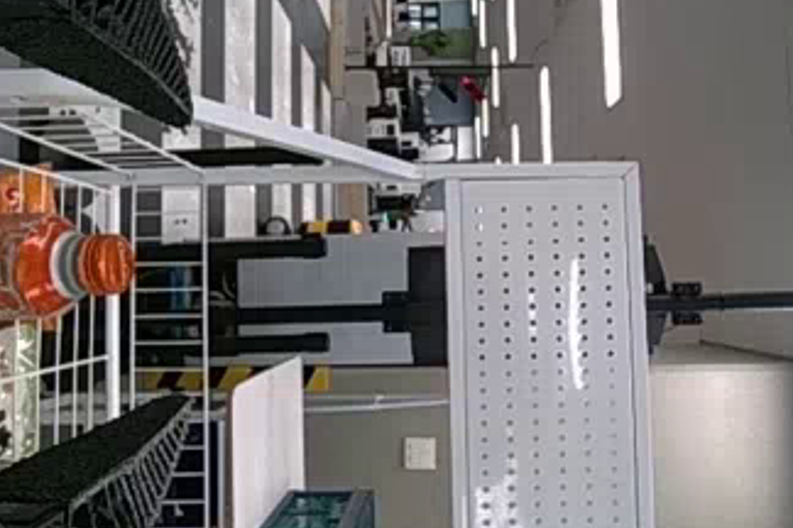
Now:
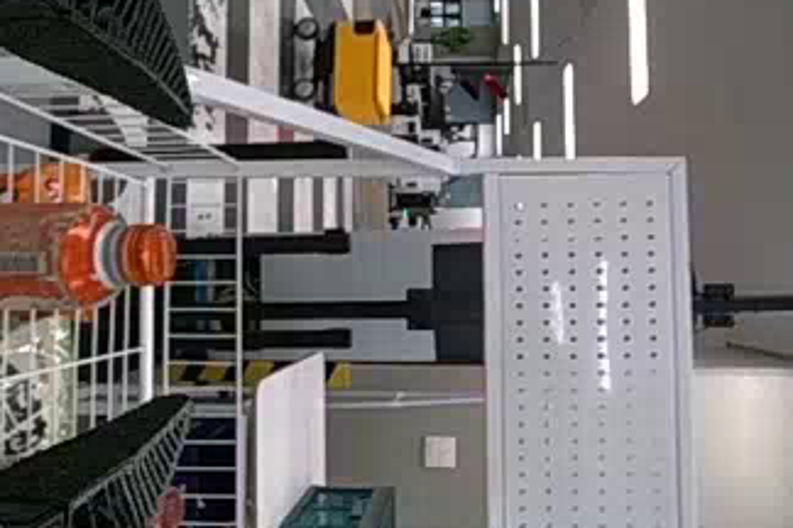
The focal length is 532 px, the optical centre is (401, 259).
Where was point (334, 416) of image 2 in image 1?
[313, 420]
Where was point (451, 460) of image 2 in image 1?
[431, 461]
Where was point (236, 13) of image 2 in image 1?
[210, 17]
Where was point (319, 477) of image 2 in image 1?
[298, 482]
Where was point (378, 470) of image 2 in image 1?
[358, 473]
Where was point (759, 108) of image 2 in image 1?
[727, 111]
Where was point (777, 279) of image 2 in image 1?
[746, 277]
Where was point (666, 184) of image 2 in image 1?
[621, 188]
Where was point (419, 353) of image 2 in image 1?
[396, 355]
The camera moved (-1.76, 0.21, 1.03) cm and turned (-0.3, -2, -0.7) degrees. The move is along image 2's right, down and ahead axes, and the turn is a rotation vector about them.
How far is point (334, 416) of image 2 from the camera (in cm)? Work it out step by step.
Match in image 1: (313, 420)
Lens distortion: small
Without the rotation = (313, 420) rotated by (0.3, 2, 0.7) degrees = (330, 415)
Disparity in x = 330 - 334 = -4 px, too small to triangulate
Estimated depth ≈ 219.9 cm
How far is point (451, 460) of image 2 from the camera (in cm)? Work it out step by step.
Match in image 1: (431, 461)
Lens distortion: small
Without the rotation = (431, 461) rotated by (0.3, 2, 0.7) degrees = (447, 459)
Disparity in x = 447 - 451 = -4 px, too small to triangulate
Estimated depth ≈ 212.2 cm
